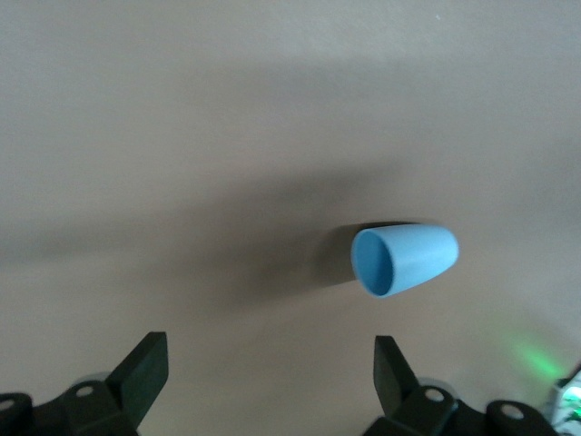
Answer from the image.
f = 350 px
Query: What's the range from the camera to the surface at (436, 348)? Measure in centimeters. Roughly is fine.
Result: around 55 centimeters
Query: What's farther from the viewpoint: the surface at (17, 410) or the surface at (284, 122)?
Result: the surface at (284, 122)
Query: How far into the scene is the surface at (379, 210), counting from the camera? Measure in centimeters. Roughly is fine.
Result: around 41 centimeters
Query: Is the surface at (321, 348) nearer to the camera than the surface at (253, 265), or the other way round?
Result: the surface at (253, 265)
